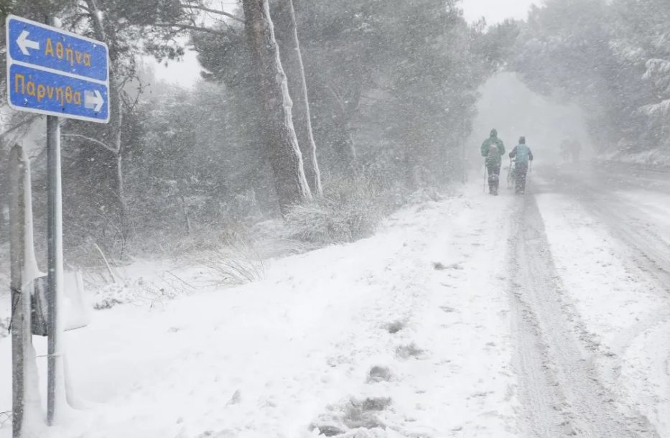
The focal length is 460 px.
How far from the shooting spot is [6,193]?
52.6 feet

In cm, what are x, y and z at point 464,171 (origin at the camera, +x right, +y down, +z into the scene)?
(680, -248, 2409)

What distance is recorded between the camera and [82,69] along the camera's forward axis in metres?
2.67

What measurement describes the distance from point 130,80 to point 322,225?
10.2m

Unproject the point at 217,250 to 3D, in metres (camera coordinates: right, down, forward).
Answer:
(-1.84, 0.49, 7.25)

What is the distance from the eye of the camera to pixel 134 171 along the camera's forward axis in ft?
57.4

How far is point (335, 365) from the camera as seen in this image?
334cm

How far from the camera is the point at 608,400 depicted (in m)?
2.81

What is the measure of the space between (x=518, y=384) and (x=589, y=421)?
48 cm

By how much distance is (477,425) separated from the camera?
8.57 feet

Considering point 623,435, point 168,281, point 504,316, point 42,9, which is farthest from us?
point 42,9

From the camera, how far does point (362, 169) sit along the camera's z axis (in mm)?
18144

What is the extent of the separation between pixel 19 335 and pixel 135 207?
51.7ft

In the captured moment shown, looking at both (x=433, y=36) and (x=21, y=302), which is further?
(x=433, y=36)

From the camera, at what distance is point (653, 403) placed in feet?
8.96

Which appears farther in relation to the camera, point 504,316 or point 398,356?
point 504,316

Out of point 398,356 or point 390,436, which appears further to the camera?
point 398,356

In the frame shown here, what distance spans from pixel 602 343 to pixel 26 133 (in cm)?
1542

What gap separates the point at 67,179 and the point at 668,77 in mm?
23407

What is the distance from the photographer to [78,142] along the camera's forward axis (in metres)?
14.7

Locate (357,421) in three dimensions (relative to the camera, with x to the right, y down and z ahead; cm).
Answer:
(13, 120, 273)

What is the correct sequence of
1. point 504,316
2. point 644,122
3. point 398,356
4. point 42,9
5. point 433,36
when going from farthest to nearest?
point 644,122
point 433,36
point 42,9
point 504,316
point 398,356

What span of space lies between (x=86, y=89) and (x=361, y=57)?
48.0 feet
